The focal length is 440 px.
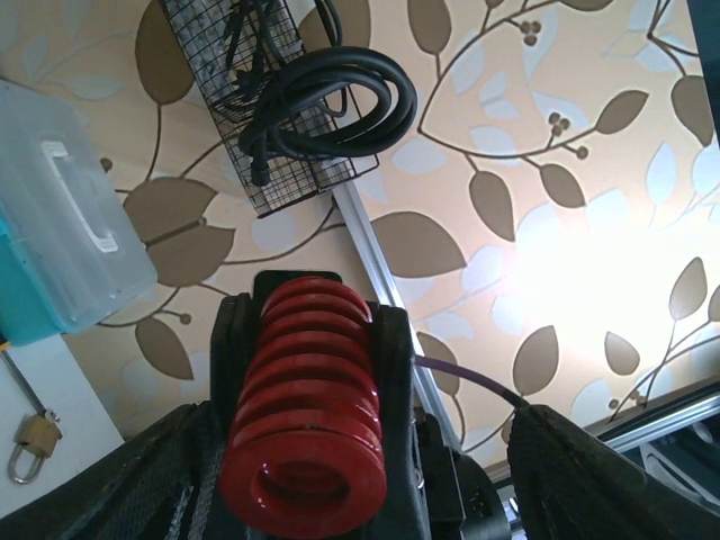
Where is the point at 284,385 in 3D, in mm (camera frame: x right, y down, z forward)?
(-15, 20, 81)

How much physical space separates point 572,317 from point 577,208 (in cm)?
16.6

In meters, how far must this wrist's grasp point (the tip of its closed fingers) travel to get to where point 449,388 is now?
0.619

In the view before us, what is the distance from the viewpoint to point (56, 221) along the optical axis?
17.97 inches

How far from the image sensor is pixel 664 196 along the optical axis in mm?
644

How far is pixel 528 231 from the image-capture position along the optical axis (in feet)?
2.097

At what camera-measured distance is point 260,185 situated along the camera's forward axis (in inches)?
20.63

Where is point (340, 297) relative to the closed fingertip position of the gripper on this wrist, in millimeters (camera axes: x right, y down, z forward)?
(-7, -28, 10)

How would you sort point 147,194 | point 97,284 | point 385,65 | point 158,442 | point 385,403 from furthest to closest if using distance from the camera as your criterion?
1. point 147,194
2. point 97,284
3. point 385,65
4. point 385,403
5. point 158,442

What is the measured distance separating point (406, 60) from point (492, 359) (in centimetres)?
44.9

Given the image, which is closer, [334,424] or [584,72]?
[334,424]

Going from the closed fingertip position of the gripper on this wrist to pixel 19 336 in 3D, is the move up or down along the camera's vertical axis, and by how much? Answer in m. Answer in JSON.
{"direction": "down", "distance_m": 0.032}

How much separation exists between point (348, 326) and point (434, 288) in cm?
55.7

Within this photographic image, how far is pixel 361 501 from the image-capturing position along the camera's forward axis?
0.077 metres

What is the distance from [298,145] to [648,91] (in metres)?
0.499

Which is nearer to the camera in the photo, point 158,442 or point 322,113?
point 158,442

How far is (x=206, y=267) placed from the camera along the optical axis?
622 mm

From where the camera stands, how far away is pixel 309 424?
73 millimetres

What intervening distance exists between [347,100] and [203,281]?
0.319 meters

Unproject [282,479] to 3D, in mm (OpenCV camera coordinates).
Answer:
(-15, 38, 80)

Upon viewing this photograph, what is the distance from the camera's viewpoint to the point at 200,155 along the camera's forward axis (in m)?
0.592

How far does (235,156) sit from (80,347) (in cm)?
38.6

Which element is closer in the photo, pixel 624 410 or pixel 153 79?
pixel 153 79

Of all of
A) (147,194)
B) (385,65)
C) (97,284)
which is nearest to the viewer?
(385,65)

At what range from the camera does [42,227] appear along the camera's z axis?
0.450 meters

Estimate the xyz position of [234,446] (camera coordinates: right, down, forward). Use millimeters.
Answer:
(-22, 29, 73)

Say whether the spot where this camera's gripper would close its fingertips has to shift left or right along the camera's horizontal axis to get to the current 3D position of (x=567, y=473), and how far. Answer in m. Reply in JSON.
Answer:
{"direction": "right", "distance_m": 0.032}
